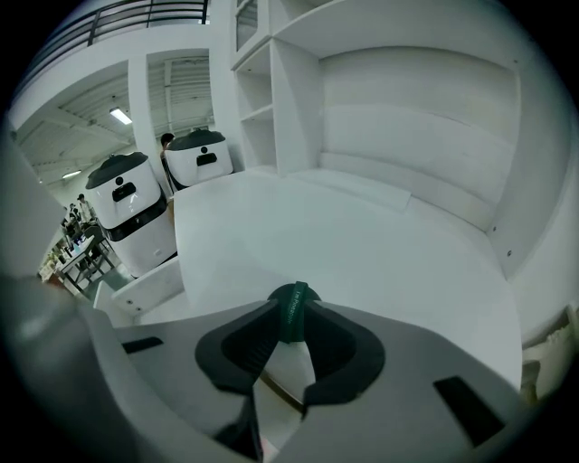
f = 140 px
Q1. Hey, which is nearer the camera, pixel (227, 295) or pixel (269, 108)?
A1. pixel (227, 295)

Q2. If you measured from the camera, would pixel (355, 203) or pixel (394, 219) be closer?
A2. pixel (394, 219)

Q3. What is the distance between the camera and pixel (246, 298) (mm)? Spell it out.
A3. one hundred twenty-seven millimetres

Q4. Work out how far pixel (314, 138) is from the camera's viewpoint. [mm] Spell it out.
A4. five hundred three millimetres

Q5. How far does the camera sit from pixel (289, 234) (mm)? Spell it out.
A5. two hundred eleven millimetres

